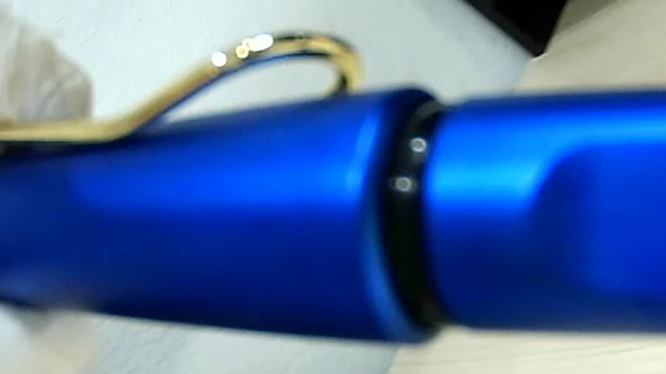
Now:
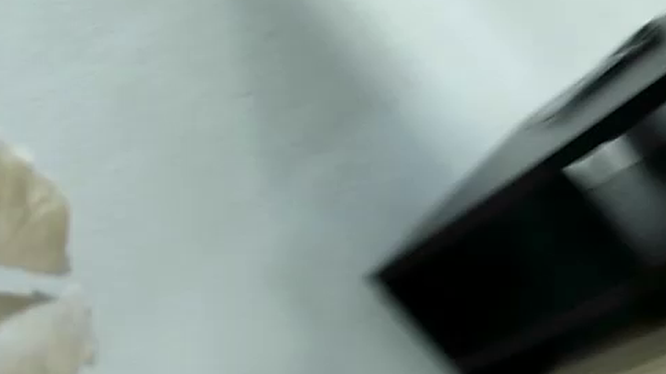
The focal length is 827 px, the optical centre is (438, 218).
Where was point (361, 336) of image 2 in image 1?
out of view
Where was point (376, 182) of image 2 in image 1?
out of view
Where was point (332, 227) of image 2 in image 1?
out of view
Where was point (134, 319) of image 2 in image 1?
[118, 11]
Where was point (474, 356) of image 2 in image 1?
out of view
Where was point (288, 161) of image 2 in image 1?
out of view
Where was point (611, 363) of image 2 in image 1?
out of view
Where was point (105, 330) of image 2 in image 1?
[88, 31]
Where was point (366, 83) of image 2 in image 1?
out of view
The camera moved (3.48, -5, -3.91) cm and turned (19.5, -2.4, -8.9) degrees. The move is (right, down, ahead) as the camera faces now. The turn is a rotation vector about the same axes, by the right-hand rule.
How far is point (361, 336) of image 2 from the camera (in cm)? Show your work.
Match in image 1: out of view, so can't triangulate
Depth by eye ≈ 47.0 cm
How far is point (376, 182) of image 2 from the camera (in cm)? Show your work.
Match in image 1: out of view, so can't triangulate
Depth by eye ≈ 51.6 cm
